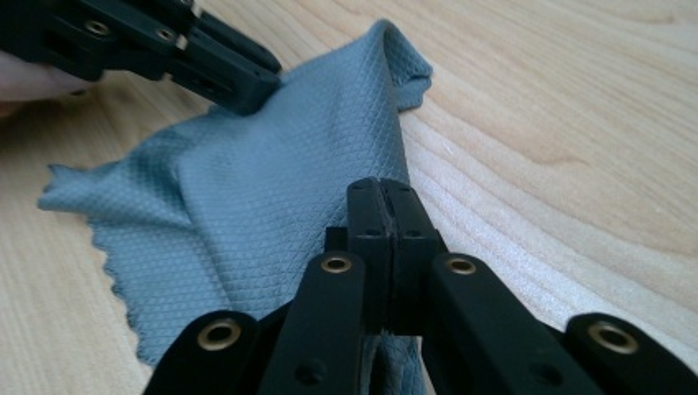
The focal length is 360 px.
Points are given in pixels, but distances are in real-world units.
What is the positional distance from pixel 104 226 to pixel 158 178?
32 mm

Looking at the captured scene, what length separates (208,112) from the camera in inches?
6.83

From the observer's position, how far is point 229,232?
4.97 inches

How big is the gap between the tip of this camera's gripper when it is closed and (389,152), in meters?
0.024

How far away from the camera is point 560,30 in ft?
0.575

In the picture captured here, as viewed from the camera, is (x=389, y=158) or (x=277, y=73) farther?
(x=277, y=73)

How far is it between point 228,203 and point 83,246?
0.072 metres

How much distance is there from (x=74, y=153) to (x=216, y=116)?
75 millimetres

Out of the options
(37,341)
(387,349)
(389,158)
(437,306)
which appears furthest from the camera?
(37,341)

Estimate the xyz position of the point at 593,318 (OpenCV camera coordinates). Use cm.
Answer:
(4.2, 2.0, 6.0)

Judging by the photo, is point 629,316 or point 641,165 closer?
point 629,316

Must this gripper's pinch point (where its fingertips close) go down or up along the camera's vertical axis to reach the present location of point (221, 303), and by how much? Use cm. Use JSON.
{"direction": "down", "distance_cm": 2.7}

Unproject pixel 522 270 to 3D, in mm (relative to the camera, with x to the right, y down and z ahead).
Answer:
(62, 26, 126)

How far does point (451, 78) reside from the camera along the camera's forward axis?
17.0cm

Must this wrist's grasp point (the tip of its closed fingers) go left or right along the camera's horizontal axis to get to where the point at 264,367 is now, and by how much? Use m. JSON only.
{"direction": "left", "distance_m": 0.023}

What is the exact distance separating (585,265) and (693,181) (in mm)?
56

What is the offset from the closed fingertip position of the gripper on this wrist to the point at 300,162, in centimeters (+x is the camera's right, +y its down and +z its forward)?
(-2.6, -2.2, 1.8)

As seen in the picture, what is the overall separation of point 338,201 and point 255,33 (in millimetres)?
140

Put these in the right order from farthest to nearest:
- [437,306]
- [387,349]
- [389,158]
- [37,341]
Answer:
[37,341], [389,158], [387,349], [437,306]

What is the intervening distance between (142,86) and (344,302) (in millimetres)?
188

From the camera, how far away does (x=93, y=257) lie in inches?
5.86

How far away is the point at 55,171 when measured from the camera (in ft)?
0.547

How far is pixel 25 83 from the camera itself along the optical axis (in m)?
0.144

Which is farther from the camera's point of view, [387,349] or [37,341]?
[37,341]

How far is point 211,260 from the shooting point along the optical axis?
130 mm

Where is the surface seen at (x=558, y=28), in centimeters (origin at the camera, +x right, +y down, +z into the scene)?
(10.5, -8.4, 17.6)

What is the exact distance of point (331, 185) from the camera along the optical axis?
11.6 cm
